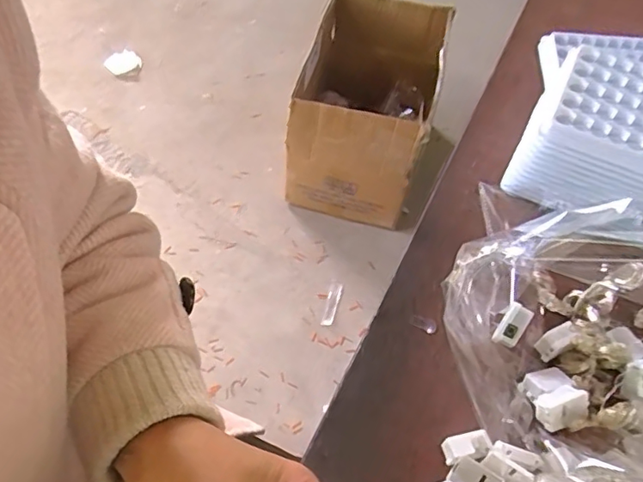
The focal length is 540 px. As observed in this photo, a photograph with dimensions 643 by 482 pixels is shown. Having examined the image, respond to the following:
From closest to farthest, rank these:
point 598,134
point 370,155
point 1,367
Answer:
1. point 1,367
2. point 598,134
3. point 370,155

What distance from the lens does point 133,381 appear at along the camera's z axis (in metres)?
0.267

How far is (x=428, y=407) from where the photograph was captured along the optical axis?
1.088 ft

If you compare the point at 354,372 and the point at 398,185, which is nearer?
the point at 354,372

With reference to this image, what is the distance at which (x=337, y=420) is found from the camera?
0.325 meters

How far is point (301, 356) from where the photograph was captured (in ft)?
3.577

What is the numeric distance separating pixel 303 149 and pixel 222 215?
266 millimetres

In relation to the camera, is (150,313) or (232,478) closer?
(232,478)

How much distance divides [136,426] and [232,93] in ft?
4.613

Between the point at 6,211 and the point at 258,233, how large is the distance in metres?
1.041

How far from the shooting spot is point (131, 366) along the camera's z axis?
0.903 feet

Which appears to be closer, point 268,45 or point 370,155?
point 370,155

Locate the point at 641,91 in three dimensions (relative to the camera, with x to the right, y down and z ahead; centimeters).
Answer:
(21.5, -9.8, 39.8)

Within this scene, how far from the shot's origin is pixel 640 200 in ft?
1.241

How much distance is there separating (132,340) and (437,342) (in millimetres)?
196

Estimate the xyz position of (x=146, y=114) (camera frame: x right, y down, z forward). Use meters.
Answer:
(-0.469, -0.328, 1.441)

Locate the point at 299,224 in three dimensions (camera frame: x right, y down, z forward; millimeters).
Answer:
(-56, -32, 1276)

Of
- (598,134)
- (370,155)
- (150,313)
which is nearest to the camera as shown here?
(150,313)

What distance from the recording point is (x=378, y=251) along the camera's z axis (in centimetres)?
126.4

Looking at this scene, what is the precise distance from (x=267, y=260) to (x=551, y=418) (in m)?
0.944

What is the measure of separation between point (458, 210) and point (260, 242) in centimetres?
85.4

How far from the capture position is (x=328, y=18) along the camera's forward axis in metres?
1.266

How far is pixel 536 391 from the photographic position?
0.326 m
